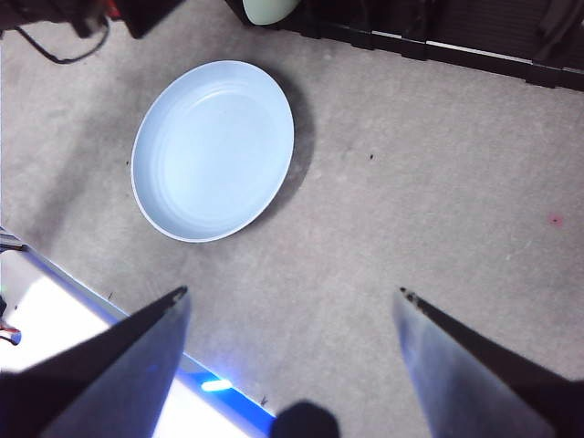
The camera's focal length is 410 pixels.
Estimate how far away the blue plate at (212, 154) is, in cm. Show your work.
Actual size ≈ 19.9 cm
Edges: (159, 230), (265, 72)
Apparent size = √((265 − 159)² + (230 − 72)²) = 190 px
Distance from the camera = focal length × actual size ÷ apparent size = 410 × 19.9 ÷ 190 = 42.9 cm
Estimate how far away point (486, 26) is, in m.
0.37
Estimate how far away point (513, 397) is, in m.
0.08
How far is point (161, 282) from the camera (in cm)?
45.3
